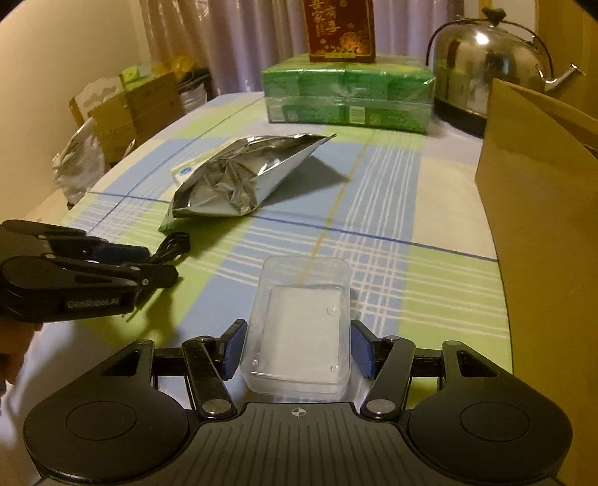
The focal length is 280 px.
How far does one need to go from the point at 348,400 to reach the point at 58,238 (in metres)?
0.22

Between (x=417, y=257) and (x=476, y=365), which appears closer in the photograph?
(x=476, y=365)

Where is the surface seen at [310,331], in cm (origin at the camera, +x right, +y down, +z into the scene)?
(0.6, 3.3, 12.7)

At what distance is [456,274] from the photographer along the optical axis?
193 mm

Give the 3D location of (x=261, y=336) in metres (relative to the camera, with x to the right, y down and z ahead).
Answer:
(-0.017, 0.036, 0.128)

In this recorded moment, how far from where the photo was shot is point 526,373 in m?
0.11

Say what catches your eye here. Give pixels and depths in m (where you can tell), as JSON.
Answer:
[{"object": "bench", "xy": [430, 262], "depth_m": 0.205}, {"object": "clear tray", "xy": [299, 329]}]

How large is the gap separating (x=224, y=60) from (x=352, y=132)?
1337 mm

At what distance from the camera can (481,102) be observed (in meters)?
0.33

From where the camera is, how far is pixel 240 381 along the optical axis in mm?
147

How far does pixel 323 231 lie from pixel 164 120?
1200mm

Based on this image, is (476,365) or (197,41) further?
(197,41)

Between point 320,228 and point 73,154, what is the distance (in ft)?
3.62

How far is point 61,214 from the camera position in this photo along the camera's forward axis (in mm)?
875

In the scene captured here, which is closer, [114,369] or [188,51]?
[114,369]

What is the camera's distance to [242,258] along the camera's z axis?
0.750ft

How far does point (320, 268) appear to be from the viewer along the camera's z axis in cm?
15.6

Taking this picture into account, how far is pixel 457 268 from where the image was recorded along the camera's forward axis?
19.7 centimetres
